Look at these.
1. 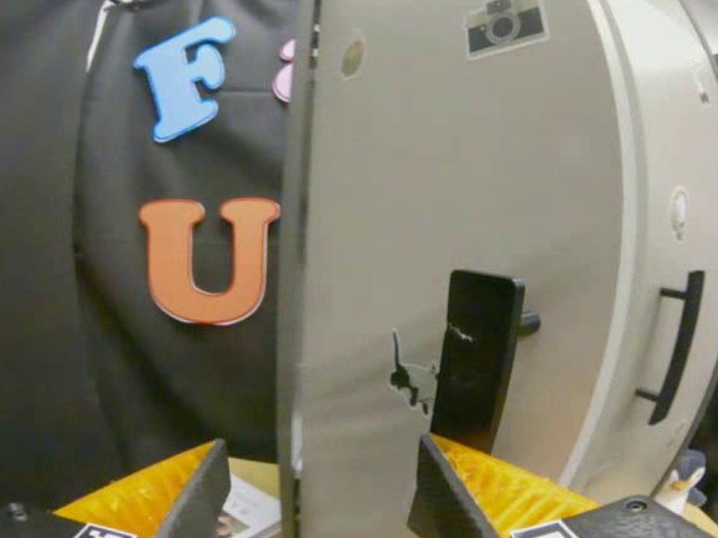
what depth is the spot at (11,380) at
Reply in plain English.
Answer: I'd say 0.533 metres.
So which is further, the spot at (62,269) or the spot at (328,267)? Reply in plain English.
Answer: The farther one is the spot at (62,269).
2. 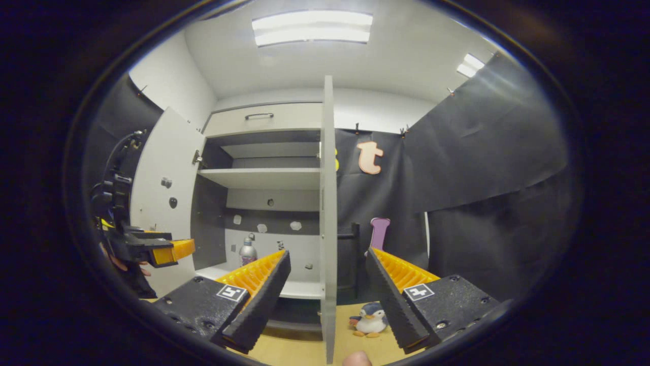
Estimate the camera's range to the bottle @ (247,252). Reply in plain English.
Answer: The camera is 0.465 metres from the bottle @ (247,252).
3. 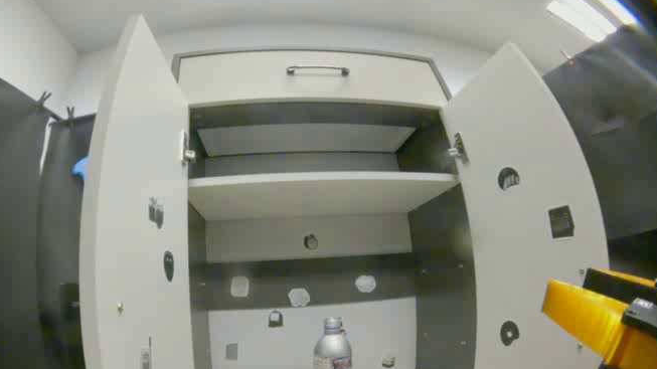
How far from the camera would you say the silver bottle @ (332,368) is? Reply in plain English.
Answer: Maybe 0.394 metres.
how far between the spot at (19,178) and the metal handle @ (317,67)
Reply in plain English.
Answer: Looks like 0.959 metres.
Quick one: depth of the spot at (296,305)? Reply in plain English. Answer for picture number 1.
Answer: About 0.337 metres from the camera.
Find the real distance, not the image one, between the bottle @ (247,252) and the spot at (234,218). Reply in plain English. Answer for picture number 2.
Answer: Approximately 0.323 metres.
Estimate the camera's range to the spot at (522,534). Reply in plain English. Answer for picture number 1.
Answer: It's roughly 0.066 metres from the lens.
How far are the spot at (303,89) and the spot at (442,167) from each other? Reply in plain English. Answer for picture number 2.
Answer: About 1.717 metres, straight-line.
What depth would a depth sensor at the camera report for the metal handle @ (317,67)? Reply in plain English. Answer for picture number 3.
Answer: Maybe 0.565 metres.
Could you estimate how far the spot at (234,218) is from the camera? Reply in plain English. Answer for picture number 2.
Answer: It's about 0.713 metres away.
